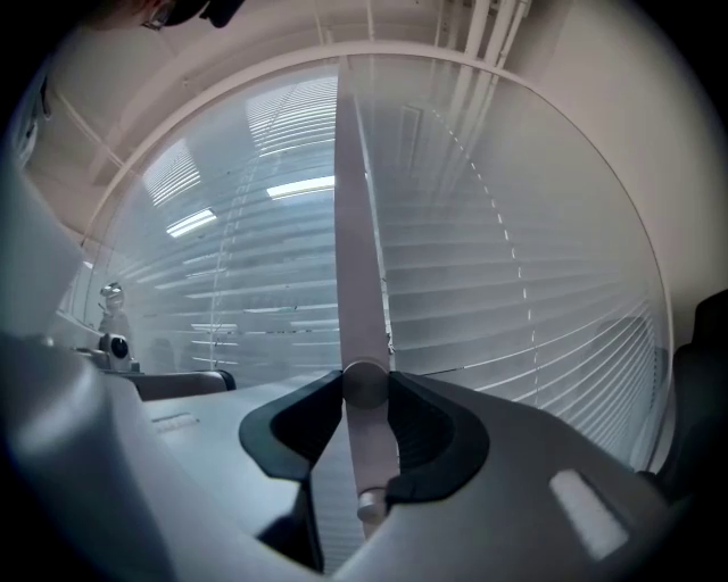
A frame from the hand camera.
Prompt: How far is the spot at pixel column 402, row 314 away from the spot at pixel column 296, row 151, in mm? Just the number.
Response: 290

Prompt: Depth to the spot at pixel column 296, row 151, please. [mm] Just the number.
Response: 222

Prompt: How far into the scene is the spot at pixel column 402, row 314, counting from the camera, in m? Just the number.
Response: 0.147

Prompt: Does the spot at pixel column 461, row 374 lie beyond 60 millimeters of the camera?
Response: yes

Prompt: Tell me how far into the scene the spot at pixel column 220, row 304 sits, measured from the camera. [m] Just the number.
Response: 0.163

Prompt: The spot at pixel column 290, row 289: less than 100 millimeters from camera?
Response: no

